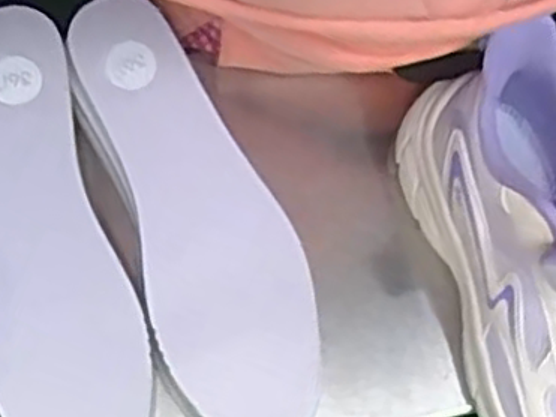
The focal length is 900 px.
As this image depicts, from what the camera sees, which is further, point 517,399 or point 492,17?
point 517,399

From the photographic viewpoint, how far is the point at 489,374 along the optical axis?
46.2 cm

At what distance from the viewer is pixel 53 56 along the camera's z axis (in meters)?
0.472

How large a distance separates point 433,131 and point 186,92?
0.130 m

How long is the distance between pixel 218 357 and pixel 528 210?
0.158 meters

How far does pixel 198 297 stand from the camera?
1.439 feet

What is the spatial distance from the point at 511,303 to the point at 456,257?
0.147 feet

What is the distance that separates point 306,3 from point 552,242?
17.4cm

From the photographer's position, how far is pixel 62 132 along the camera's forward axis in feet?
1.526

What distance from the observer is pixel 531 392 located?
44.1 centimetres

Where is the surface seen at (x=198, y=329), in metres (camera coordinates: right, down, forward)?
(-0.039, 0.059, 0.434)

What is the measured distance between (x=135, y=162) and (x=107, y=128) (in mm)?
24

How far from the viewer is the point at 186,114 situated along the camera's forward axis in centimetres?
46.6

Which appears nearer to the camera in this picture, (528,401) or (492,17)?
(492,17)

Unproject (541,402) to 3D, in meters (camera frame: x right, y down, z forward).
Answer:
(0.126, 0.094, 0.438)

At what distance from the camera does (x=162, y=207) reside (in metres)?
0.451

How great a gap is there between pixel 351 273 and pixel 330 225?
30 millimetres

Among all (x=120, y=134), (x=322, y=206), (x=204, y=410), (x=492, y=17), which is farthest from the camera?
(x=322, y=206)

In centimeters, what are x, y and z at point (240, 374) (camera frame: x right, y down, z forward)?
(-1.8, 7.9, 42.8)

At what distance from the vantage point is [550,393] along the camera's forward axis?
434mm

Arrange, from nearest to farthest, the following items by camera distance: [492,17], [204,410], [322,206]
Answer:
[492,17]
[204,410]
[322,206]

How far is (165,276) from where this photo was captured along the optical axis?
44.0cm
